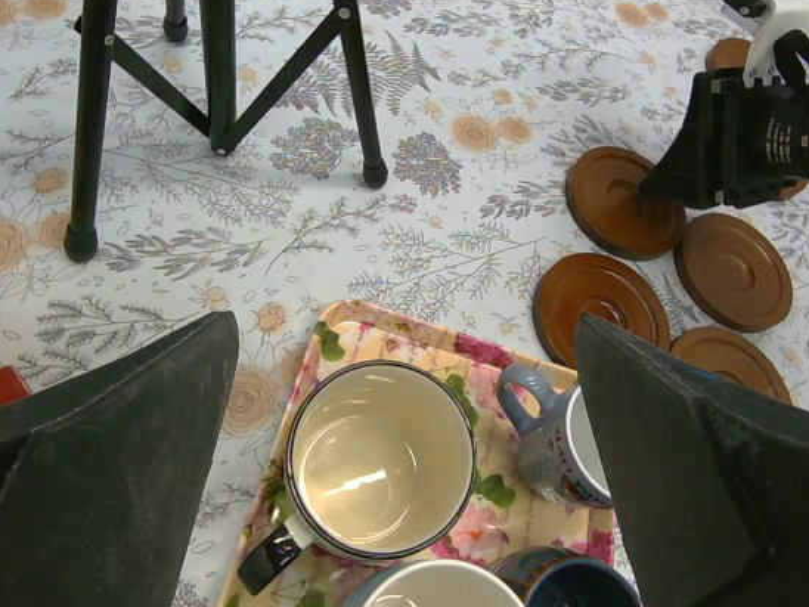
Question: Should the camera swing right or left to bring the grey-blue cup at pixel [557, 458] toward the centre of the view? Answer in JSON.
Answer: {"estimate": "right"}

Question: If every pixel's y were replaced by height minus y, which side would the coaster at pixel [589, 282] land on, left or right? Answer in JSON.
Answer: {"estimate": "right"}

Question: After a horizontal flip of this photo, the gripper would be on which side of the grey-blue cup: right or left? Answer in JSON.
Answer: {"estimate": "right"}

